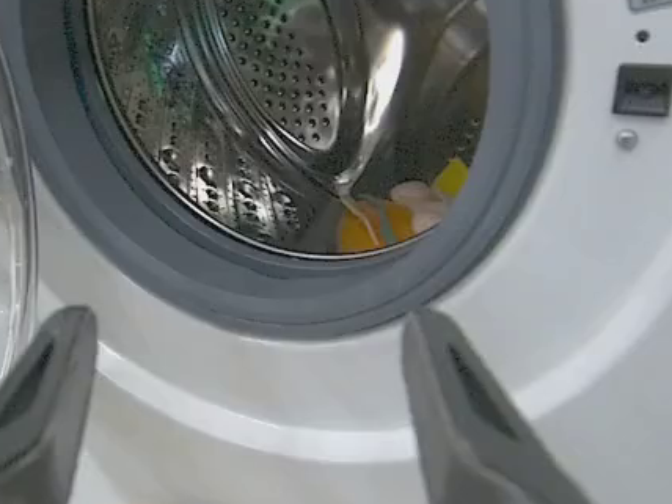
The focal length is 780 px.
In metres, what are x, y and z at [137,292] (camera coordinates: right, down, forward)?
(-0.137, 0.029, 0.520)

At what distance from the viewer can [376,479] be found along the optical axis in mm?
477

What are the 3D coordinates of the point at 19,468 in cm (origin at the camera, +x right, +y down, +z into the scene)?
(-3.3, 2.3, 7.7)

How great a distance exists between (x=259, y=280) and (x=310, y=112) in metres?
0.359

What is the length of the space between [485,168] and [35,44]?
0.288 metres

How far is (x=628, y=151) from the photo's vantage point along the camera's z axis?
0.357 metres

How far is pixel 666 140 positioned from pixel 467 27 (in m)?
0.396

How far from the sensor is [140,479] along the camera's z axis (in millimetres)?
580

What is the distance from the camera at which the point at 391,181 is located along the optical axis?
827 mm

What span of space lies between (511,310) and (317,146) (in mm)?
468

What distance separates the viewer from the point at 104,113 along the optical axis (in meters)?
0.538

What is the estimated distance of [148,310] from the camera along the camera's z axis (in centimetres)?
52.0

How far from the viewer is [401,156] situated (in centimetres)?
81.0

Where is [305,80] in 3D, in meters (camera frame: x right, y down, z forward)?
(-0.034, -0.177, 0.815)

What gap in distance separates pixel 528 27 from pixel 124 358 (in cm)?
35.2

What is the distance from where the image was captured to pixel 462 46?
0.723 m

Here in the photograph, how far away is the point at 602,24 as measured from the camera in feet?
1.119
